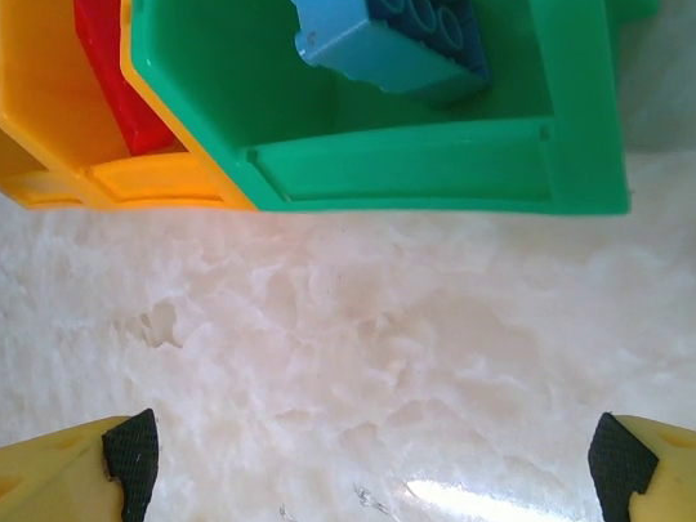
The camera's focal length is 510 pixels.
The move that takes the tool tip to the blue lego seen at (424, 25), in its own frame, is 1.5 centimetres right, 6.8 centimetres up and 8.0 centimetres forward.
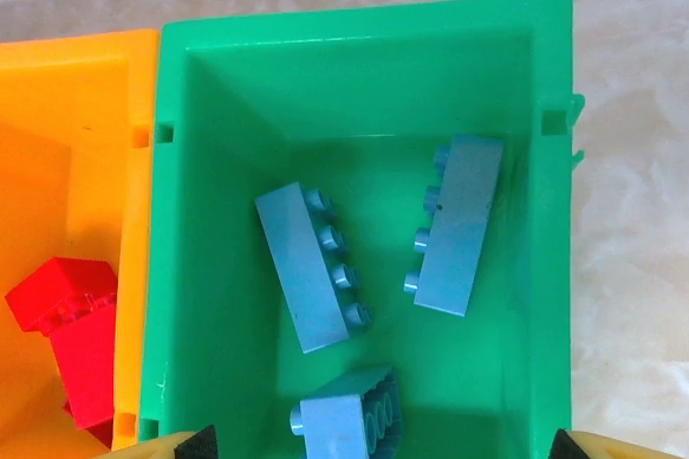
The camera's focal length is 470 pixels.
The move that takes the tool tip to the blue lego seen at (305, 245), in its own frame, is 2.8 centimetres left, 0.7 centimetres up and 9.5 centimetres forward.
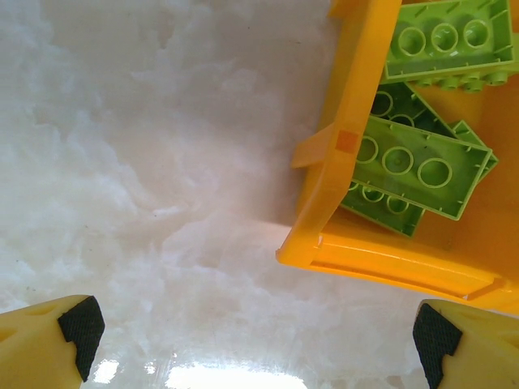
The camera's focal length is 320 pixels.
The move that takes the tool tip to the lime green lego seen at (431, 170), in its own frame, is 7.9 centimetres right, 2.0 centimetres up and 6.6 centimetres forward.
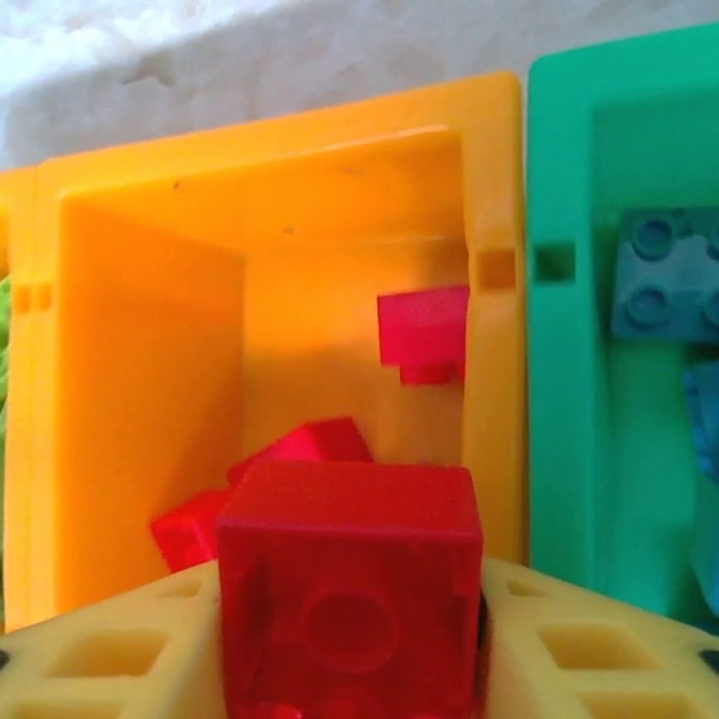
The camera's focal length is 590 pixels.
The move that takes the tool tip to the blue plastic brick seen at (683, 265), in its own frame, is 7.6 centimetres right, 3.5 centimetres up and 6.2 centimetres forward.
